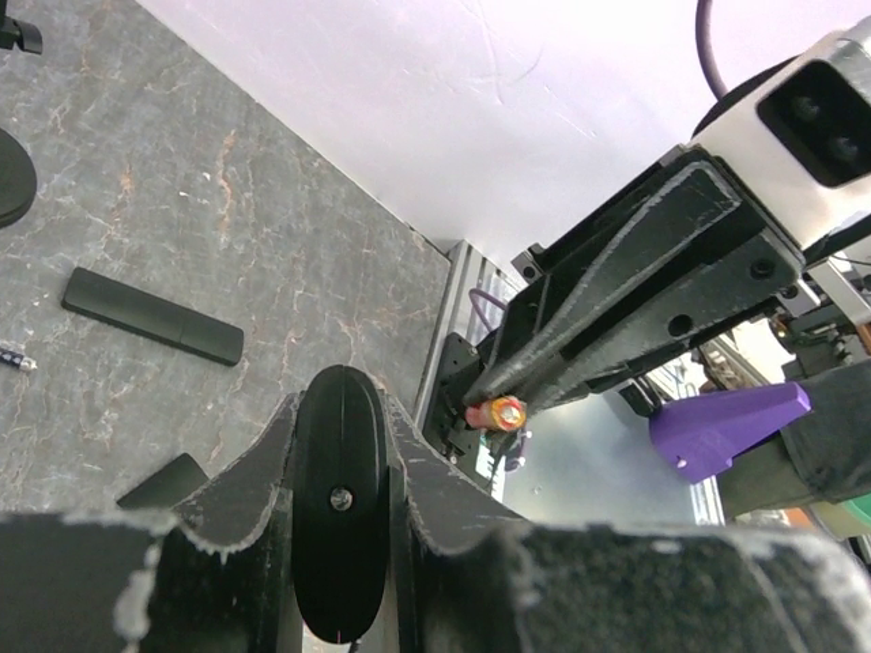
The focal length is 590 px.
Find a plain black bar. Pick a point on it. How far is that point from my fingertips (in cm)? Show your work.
Where the fingertips would meet: pixel (341, 404), depth: about 14.9 cm
Plain black bar: pixel (98, 298), depth: about 46.4 cm
Forward = object depth - fingertip depth = 46.4 - 14.9 = 31.5 cm
Right of the fingertips: about -19.8 cm
Down from the fingertips: about -4.2 cm
Straight-line distance = sqrt(forward^2 + right^2 + down^2) = sqrt(31.5^2 + (-19.8)^2 + (-4.2)^2) = 37.4 cm
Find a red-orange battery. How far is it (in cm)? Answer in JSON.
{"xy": [500, 415], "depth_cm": 20.5}
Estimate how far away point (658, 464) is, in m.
0.890
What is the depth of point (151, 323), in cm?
48.1
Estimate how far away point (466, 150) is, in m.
0.799
